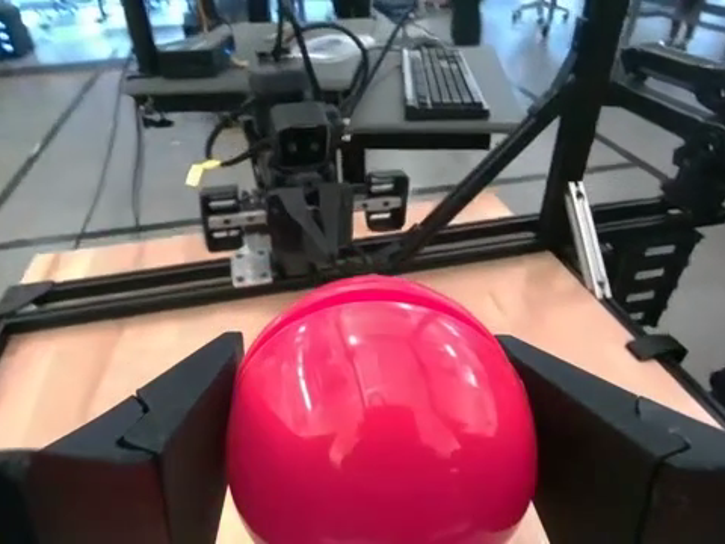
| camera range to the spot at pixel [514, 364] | 95 millimetres |
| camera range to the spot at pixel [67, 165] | 2941 millimetres |
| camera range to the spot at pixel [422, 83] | 1034 millimetres |
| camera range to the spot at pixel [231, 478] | 79 millimetres |
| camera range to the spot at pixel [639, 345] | 554 millimetres |
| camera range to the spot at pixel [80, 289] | 620 millimetres |
